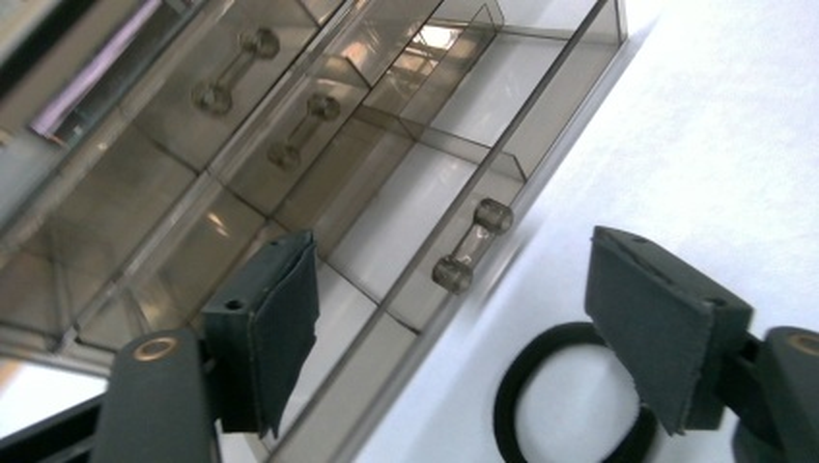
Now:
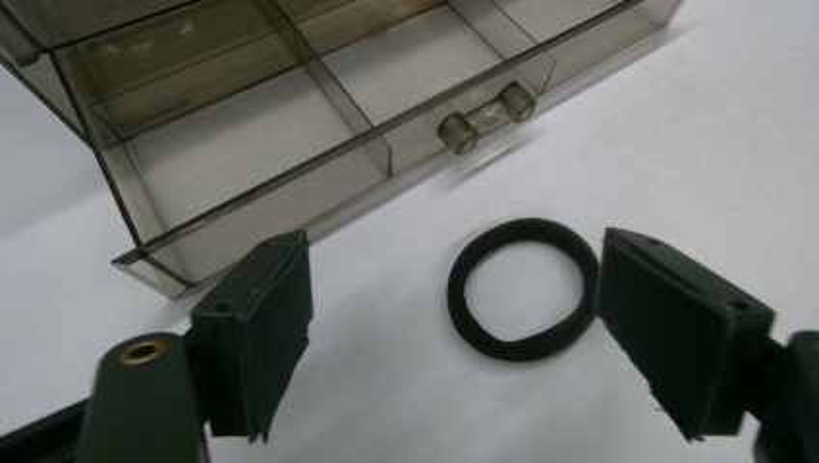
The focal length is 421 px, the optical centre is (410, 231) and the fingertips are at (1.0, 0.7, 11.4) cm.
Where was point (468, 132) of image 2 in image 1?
[456, 272]
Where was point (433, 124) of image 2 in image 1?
[428, 275]
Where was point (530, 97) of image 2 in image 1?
[502, 207]
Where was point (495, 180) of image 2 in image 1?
[512, 292]
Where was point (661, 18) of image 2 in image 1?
[613, 34]
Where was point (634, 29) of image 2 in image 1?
[594, 62]
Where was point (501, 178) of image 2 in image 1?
[517, 288]
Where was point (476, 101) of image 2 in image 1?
[456, 235]
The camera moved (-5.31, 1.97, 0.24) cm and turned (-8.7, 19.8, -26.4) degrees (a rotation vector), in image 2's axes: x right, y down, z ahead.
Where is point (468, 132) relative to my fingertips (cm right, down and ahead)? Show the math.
Same point in image 1: (456, 272)
Lens distortion: small
With the camera's turn undone = (456, 272) rotated by (8.7, -19.8, 26.4) degrees = (305, 192)
Shift in x = 305 − 468 = -163 px
Pixels from centre = 305 − 410 = -105 px
Depth = (focal length × move right − pixels from centre × move ahead) / shift = (421 × (-5.31) − (-105) × 0.24) / (-163) = (-2235.51 − (-25.2)) / (-163) = -2210.31 / (-163) = 13.6 cm
Right of the camera = (x − centre x) × depth / focal length = (468 − 410) × 13.6 / 421 = 1.9 cm
Down from the camera = (y − centre y) × depth / focal length = (132 − 231) × 13.6 / 421 = -3.2 cm
Offset = (right, down, depth) − fingertips = (1.9, -3.2, 13.6) − (1.0, 0.7, 11.4) = (0.9, -3.9, 2.2) cm
Between the fingers? no
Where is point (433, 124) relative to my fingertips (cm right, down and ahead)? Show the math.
Same point in image 1: (428, 275)
Lens distortion: small
With the camera's turn undone = (428, 275) rotated by (8.7, -19.8, 26.4) degrees = (276, 182)
Shift in x = 276 − 433 = -157 px
Pixels from centre = 276 − 410 = -134 px
Depth = (focal length × move right − pixels from centre × move ahead) / shift = (421 × (-5.31) − (-134) × 0.24) / (-157) = (-2235.51 − (-32.16)) / (-157) = -2203.35 / (-157) = 14.0 cm
Right of the camera = (x − centre x) × depth / focal length = (433 − 410) × 14.0 / 421 = 0.8 cm
Down from the camera = (y − centre y) × depth / focal length = (124 − 231) × 14.0 / 421 = -3.6 cm
Offset = (right, down, depth) − fingertips = (0.8, -3.6, 14.0) − (1.0, 0.7, 11.4) = (-0.2, -4.3, 2.6) cm
Between the fingers? no
